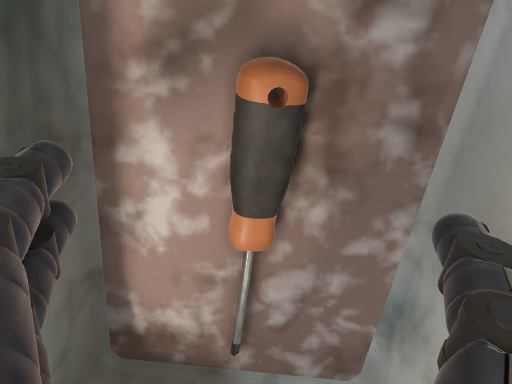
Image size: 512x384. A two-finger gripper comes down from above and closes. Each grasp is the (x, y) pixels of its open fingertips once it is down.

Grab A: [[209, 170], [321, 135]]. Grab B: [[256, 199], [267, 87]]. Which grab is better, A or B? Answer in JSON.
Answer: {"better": "A", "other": "too_narrow"}

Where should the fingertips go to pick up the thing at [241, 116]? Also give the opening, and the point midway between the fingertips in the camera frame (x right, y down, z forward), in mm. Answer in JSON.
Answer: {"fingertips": [[210, 150], [311, 166]], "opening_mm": 54, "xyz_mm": [3, -18, 184]}

